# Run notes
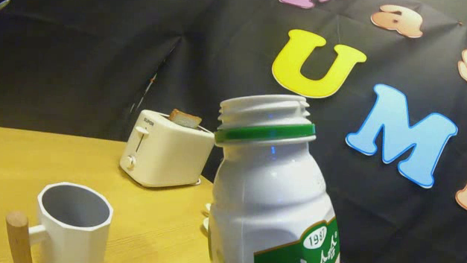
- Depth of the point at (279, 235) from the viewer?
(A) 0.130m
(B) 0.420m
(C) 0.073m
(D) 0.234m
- (C) 0.073m
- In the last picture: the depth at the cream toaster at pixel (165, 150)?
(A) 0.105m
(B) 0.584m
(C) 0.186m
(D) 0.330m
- (B) 0.584m
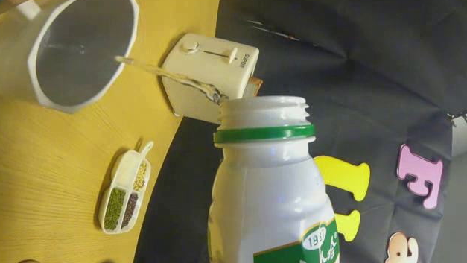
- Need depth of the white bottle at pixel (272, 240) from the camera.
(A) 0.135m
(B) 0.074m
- (B) 0.074m
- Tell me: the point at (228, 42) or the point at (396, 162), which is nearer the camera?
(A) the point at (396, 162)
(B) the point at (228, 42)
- (B) the point at (228, 42)
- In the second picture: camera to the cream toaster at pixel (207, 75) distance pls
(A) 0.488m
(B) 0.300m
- (A) 0.488m
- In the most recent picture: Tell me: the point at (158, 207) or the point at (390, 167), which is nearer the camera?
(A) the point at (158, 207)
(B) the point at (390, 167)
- (A) the point at (158, 207)
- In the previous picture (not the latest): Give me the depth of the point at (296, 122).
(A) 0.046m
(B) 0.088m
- (B) 0.088m
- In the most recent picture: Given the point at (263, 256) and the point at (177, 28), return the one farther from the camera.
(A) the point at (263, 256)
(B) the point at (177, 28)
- (B) the point at (177, 28)
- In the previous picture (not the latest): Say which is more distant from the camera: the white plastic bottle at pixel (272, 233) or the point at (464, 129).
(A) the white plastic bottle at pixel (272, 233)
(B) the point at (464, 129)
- (B) the point at (464, 129)
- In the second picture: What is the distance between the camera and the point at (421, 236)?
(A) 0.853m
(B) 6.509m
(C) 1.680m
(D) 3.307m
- (A) 0.853m
